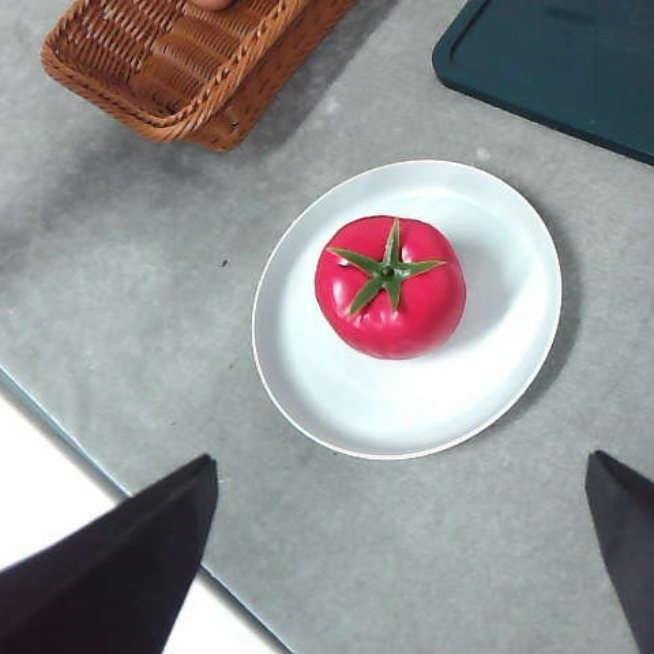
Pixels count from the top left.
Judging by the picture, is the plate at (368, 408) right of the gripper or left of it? Left
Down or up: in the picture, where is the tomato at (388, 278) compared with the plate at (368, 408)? Up
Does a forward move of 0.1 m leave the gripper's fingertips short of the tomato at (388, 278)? Yes
